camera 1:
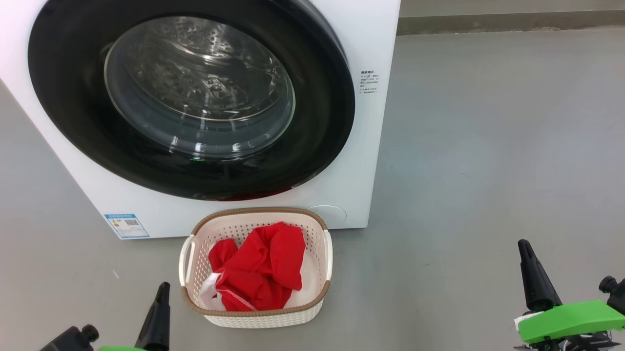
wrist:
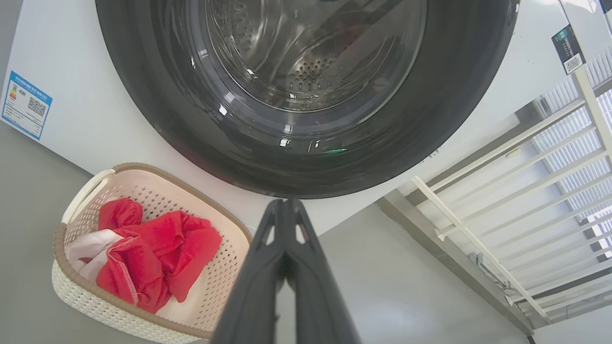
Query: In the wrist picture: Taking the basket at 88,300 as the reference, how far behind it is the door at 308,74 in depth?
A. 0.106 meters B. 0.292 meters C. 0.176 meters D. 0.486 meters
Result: A
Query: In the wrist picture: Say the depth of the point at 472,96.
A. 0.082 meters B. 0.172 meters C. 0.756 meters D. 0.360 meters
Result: D
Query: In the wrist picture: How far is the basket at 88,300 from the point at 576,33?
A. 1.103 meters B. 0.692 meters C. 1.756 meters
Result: B
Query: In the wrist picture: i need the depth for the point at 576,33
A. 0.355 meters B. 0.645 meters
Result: A
